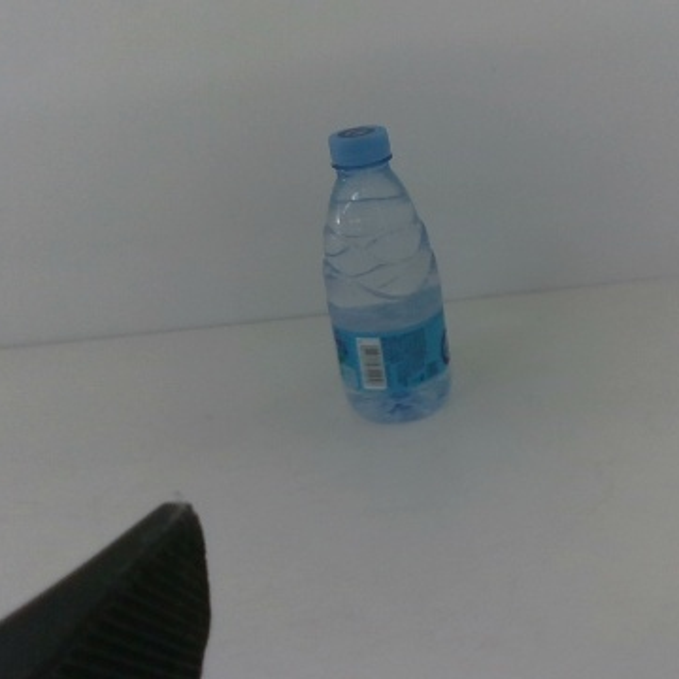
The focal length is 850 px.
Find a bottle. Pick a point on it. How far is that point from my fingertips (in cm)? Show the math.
Where the fingertips would meet: pixel (467, 566), depth ≈ 11.9 cm
Bottle: pixel (380, 263), depth ≈ 45.1 cm
Ahead = object depth − fingertip depth = 45.1 − 11.9 = 33.2 cm
Right of the fingertips ≈ -2.8 cm
Down from the fingertips ≈ -7.2 cm
Straight-line distance = √(ahead² + right² + down²) = √(33.2² + (-2.8)² + (-7.2)²) = 34.1 cm
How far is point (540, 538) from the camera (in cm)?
39.0
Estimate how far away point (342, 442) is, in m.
0.486
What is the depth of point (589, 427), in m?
0.467
